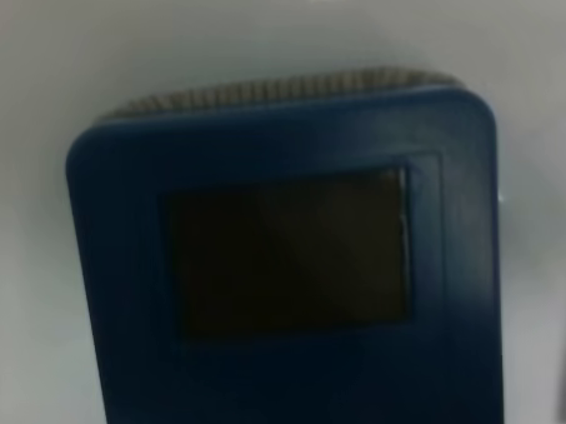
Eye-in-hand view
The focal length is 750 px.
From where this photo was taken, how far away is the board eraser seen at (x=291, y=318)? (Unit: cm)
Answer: 9.7 centimeters
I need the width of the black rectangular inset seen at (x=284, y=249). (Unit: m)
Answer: 0.020 meters
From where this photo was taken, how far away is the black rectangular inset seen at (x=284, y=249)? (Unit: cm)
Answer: 9.5 centimeters
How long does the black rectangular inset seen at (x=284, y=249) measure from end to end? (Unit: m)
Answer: 0.030 meters
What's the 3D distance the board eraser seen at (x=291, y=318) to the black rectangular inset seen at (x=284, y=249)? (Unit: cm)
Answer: 0.9 centimeters
